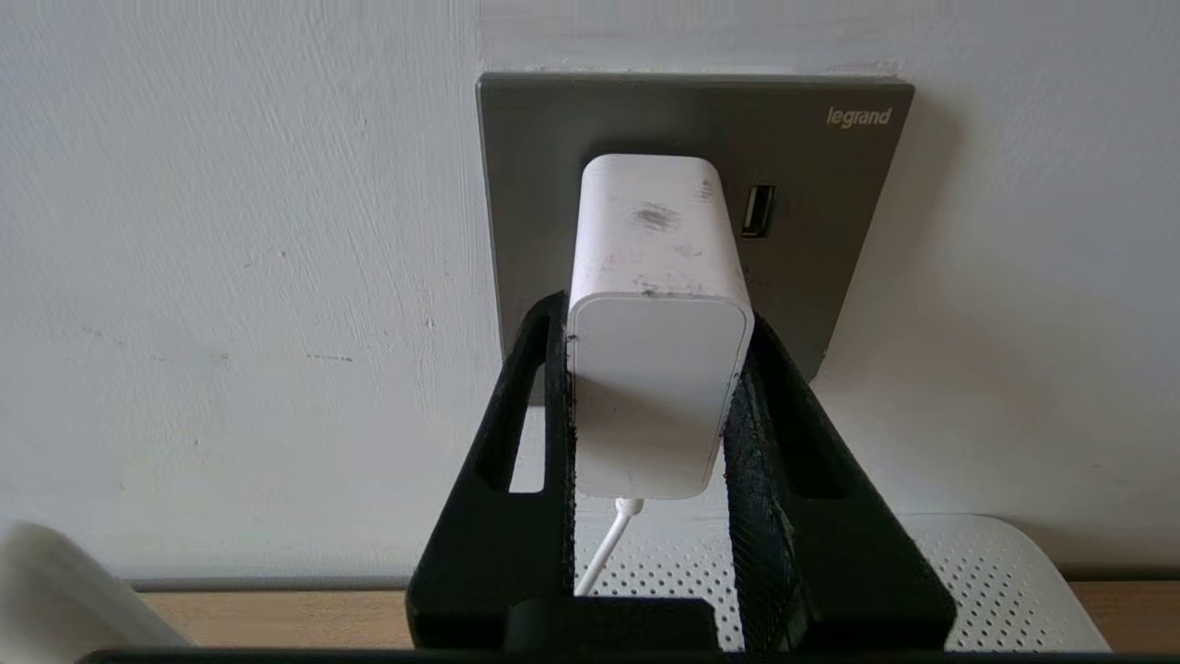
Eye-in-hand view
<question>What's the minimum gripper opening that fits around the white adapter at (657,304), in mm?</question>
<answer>29mm</answer>
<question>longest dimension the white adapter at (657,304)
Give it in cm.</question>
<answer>6.9cm</answer>
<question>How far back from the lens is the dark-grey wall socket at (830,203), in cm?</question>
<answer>13.0cm</answer>
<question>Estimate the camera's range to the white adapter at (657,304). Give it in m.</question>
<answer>0.091m</answer>
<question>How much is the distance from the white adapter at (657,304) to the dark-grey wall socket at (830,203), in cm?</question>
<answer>6.3cm</answer>
